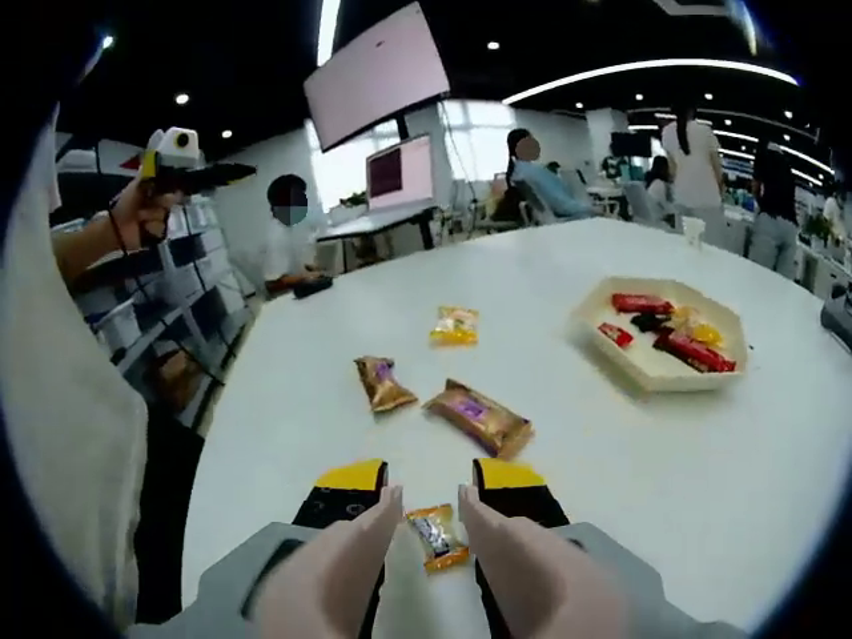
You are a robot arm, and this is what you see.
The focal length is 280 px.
### If this image loads line by line from the top down, which of the yellow packet at 457,326 or the brown packet at 501,431 appears on screen first?
the yellow packet

### If the camera focused exactly on the yellow packet at 457,326, would the brown packet at 501,431 be blurred because it lies in front of the focus or behind the focus?
in front of the focus

### If a portrait-mode effect kept the foreground crisp and blurred the background, which of the brown packet at 501,431 or the yellow packet at 457,326 would end up blurrier?
the yellow packet

### Which side of the frame, left or right, is free of the beige tray at 658,376?
left

### If y grows downward from the top of the photo, does the yellow packet at 457,326 have a bigger y than the brown packet at 501,431?
no

